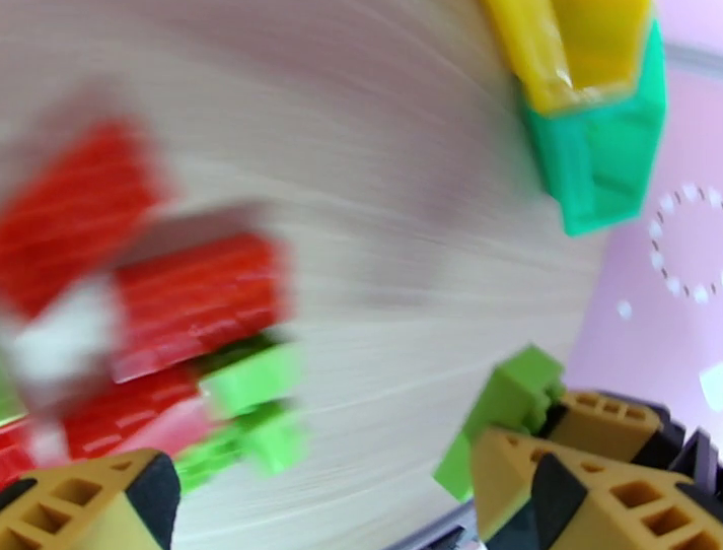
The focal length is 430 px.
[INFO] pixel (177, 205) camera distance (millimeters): 134
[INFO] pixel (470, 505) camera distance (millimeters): 469
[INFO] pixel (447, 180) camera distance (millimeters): 225
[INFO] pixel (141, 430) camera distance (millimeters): 115
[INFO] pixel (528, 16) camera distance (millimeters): 172
